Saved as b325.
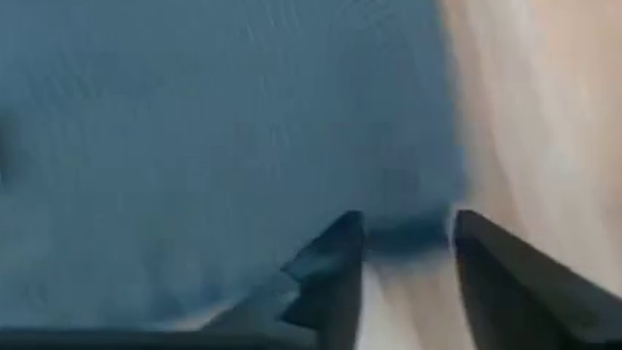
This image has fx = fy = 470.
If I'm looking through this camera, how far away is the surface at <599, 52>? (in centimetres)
~15.1 centimeters.

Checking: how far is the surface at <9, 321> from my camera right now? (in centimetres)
~16.7 centimeters.

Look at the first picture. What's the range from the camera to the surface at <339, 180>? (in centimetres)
~15.4 centimeters.

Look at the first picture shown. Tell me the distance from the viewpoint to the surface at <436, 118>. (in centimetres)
~15.2 centimeters.

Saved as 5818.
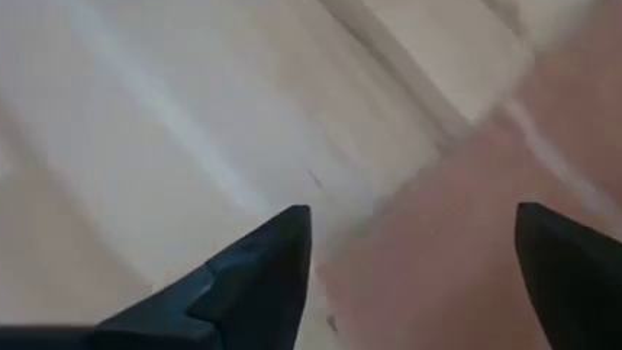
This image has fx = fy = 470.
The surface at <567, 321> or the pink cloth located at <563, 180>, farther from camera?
The pink cloth located at <563, 180>.

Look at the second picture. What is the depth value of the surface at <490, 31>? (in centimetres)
~17.5 centimeters.

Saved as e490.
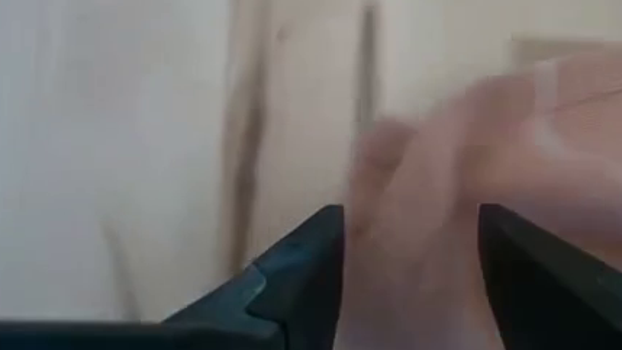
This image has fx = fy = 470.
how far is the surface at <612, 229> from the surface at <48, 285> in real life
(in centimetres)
~15.2 centimeters.

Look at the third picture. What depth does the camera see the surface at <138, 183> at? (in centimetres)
~13.0 centimeters.

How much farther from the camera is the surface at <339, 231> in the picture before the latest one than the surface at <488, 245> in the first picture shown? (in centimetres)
8.6 centimeters.

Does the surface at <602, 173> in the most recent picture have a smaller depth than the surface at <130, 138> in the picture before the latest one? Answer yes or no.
Yes.

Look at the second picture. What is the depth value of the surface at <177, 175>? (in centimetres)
~17.1 centimeters.

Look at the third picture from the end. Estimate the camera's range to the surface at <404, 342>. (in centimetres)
~15.3 centimeters.

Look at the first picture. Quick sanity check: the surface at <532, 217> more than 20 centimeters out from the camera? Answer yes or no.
No.

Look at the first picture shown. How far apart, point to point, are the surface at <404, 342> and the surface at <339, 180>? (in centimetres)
~5.6 centimeters.

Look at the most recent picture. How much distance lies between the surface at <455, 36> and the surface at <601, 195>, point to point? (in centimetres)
~6.4 centimeters.

